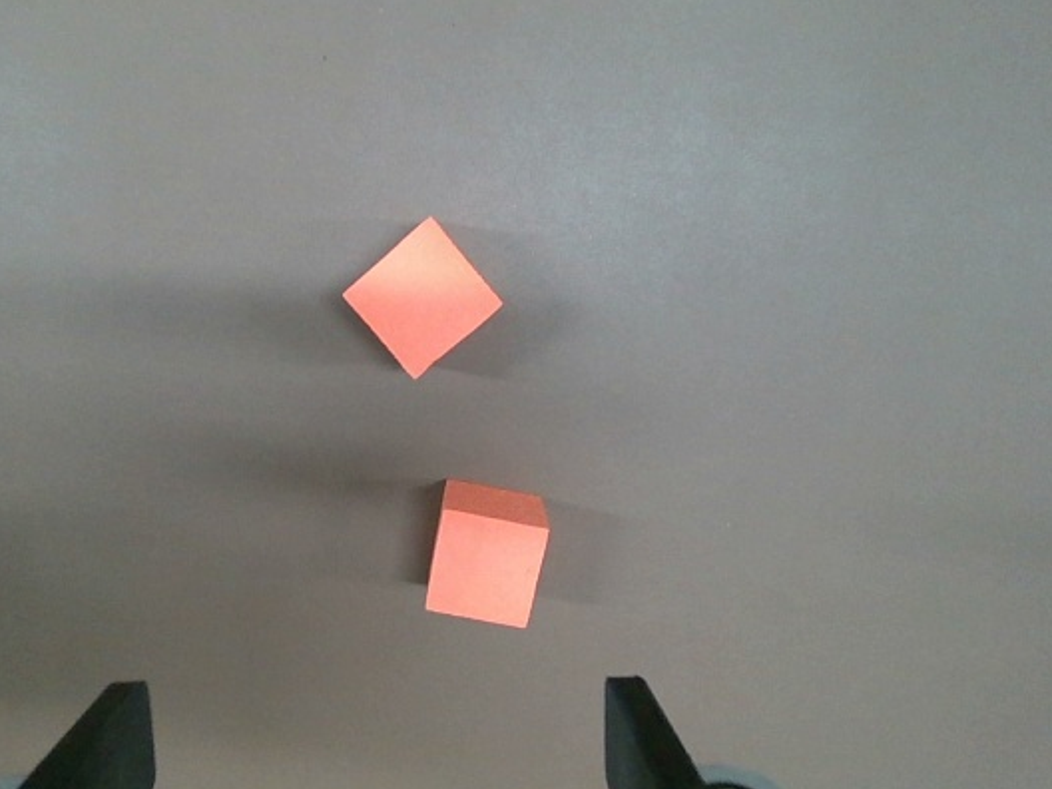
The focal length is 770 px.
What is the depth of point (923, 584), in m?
0.48
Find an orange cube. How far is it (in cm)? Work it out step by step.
Location: (495, 530)
Endpoints: (477, 617), (501, 488)
Size in the image = sqrt((501 - 477)^2 + (617 - 488)^2) = 131 px
Real size ≈ 7.8 cm
Depth = focal length * real size / size in the image = 770 * 7.8 / 131 = 45.8 cm
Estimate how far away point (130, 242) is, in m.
0.46
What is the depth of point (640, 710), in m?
0.13
